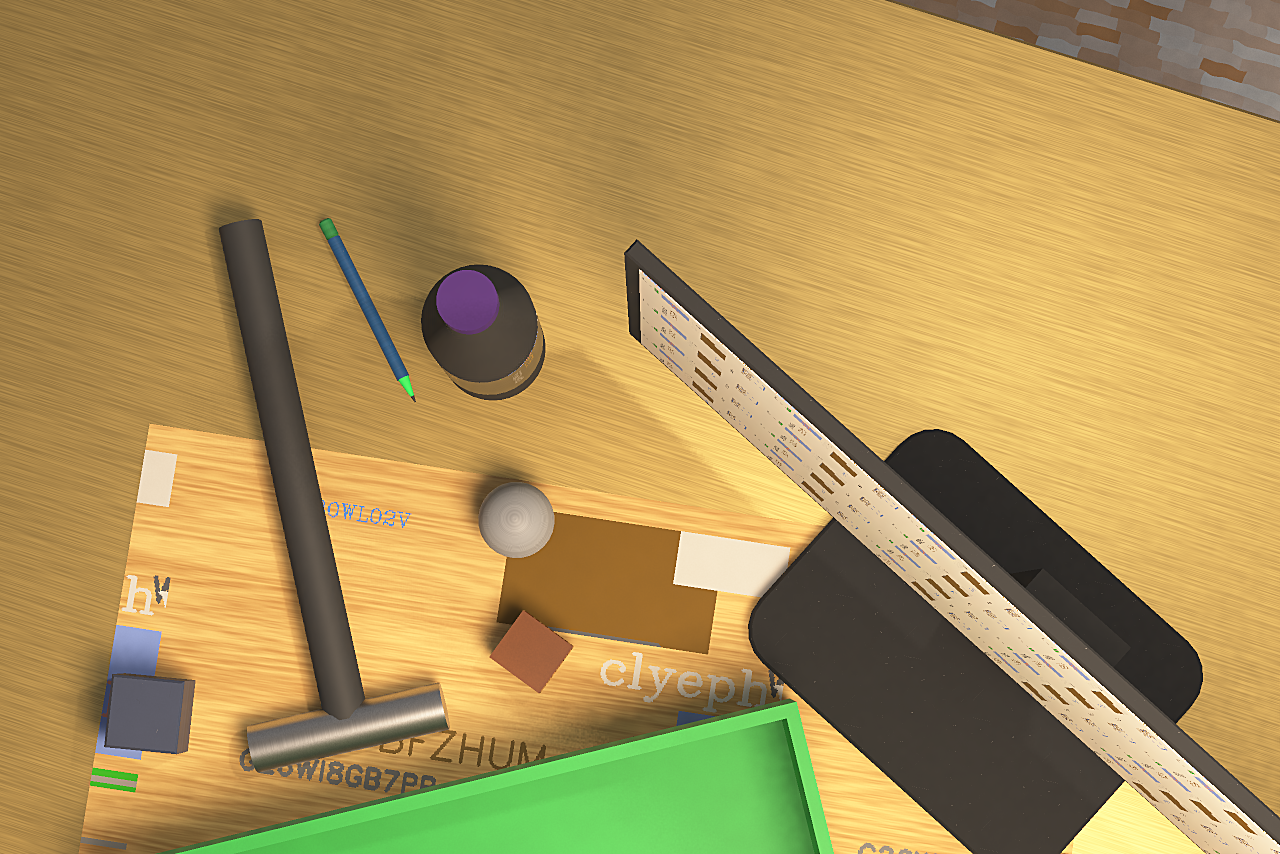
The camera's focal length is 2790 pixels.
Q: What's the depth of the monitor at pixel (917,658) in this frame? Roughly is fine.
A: 1.6 m
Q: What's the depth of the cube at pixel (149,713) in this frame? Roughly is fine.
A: 1.5 m
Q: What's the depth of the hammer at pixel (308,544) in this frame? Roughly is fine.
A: 1.6 m
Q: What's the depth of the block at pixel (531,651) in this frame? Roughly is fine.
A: 1.6 m
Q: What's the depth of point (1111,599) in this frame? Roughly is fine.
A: 1.6 m
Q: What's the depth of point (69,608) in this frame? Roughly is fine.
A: 1.6 m
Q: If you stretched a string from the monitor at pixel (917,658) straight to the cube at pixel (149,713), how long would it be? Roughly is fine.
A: 0.4 m
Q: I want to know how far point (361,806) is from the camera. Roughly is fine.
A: 1.5 m
